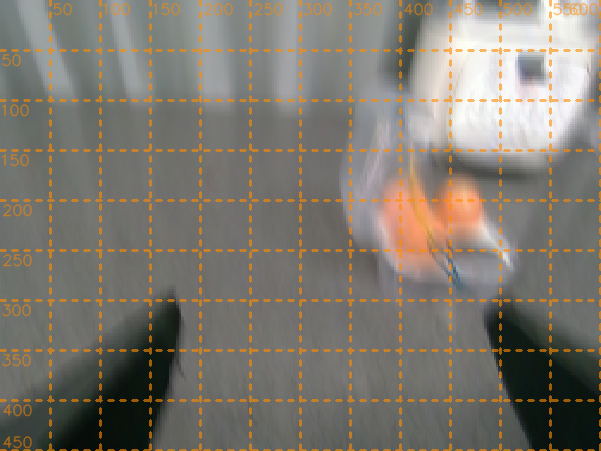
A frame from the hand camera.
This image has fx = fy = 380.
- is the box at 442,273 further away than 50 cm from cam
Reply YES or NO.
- NO
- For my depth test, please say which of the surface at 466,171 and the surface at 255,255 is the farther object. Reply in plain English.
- That's the surface at 466,171.
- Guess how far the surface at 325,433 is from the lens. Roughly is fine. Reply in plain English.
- About 19 cm from the camera.
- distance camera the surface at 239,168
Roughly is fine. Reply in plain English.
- Approximately 47 cm.
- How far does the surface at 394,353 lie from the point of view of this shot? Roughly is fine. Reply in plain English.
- I'd estimate 23 cm.
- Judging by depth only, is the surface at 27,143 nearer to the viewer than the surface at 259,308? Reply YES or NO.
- NO
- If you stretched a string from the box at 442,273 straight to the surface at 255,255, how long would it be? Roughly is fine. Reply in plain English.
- Looks like 15 cm.
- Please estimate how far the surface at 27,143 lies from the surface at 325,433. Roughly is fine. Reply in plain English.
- Roughly 55 cm.
